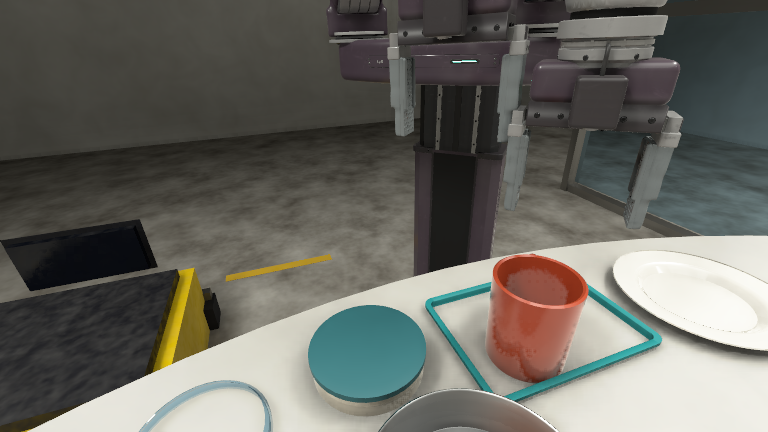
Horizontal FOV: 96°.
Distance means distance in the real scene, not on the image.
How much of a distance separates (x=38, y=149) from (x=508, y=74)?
595.8 cm

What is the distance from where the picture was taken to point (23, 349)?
1.098m

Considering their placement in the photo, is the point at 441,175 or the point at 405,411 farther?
the point at 441,175

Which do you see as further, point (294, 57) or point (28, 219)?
point (294, 57)

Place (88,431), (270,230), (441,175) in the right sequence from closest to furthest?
(88,431), (441,175), (270,230)

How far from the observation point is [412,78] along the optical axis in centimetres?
35.8

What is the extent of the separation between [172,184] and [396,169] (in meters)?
2.159

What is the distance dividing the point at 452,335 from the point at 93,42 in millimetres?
5480

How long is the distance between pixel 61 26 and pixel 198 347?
15.246 ft

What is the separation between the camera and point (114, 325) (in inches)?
46.51

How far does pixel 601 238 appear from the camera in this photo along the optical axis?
224.3 cm

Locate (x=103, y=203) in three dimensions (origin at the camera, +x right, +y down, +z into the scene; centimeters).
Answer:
(-238.2, -10.6, 297.1)

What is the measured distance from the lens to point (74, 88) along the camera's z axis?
164.36 inches

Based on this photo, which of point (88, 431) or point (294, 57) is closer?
point (88, 431)

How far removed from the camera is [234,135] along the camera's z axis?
497.4 cm

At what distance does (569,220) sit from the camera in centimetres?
247.1

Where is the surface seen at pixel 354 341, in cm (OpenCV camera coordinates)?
(-2.9, 12.3, 34.2)

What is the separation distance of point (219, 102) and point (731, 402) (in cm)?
538.2

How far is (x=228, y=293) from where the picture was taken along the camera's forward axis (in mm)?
1852

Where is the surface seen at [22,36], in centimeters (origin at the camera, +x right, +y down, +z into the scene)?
(-397.2, -197.2, 384.4)

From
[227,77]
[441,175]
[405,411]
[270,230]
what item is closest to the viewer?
[405,411]

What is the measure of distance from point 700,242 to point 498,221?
1977 millimetres

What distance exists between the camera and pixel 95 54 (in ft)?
13.481
